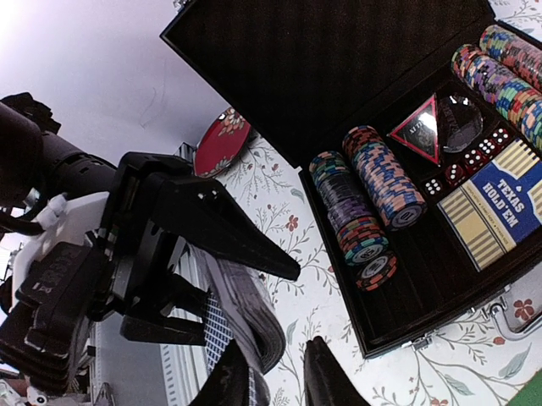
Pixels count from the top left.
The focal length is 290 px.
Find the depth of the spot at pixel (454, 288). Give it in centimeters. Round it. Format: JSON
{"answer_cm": 17}
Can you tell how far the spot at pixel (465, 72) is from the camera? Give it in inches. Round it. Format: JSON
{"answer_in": 8}
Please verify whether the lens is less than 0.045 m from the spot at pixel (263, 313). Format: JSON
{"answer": false}
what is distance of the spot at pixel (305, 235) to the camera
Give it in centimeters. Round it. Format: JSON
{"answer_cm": 32}
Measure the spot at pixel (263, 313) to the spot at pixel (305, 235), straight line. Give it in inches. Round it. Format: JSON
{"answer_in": 9}
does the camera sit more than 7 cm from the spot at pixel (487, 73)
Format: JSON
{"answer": true}
